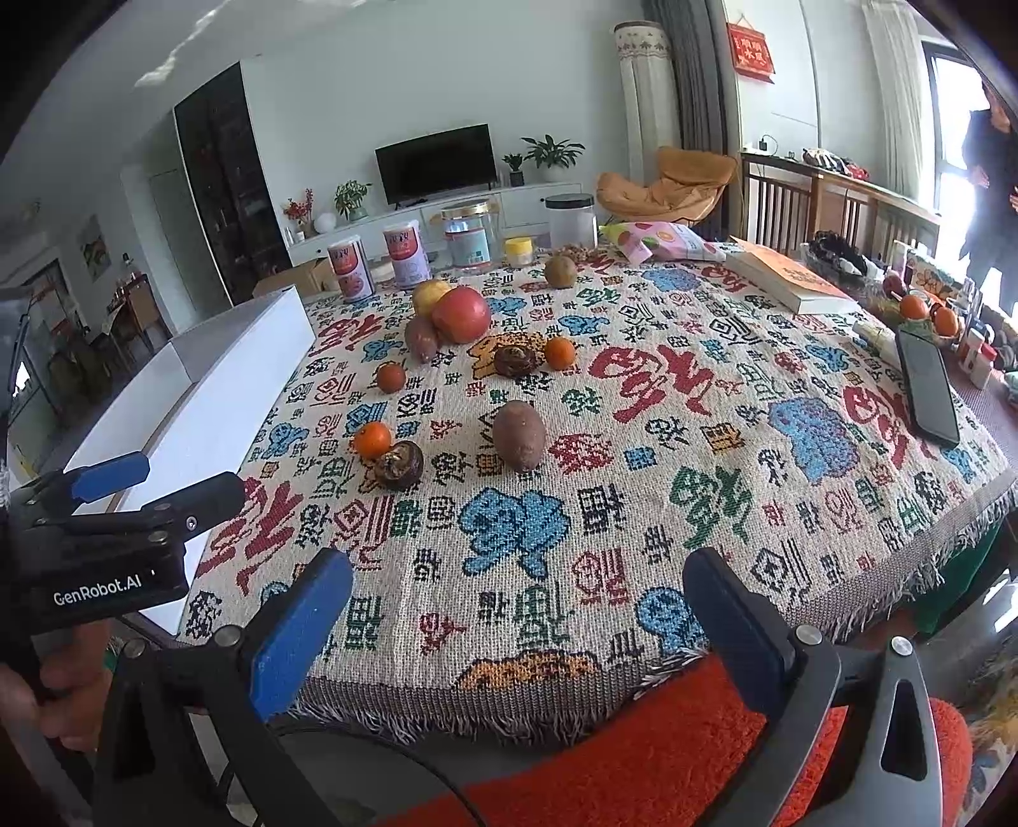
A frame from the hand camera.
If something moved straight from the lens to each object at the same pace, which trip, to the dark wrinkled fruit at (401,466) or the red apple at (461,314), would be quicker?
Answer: The dark wrinkled fruit
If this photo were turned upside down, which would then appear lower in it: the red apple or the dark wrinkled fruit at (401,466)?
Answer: The red apple
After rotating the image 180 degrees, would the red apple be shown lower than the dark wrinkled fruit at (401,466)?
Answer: Yes
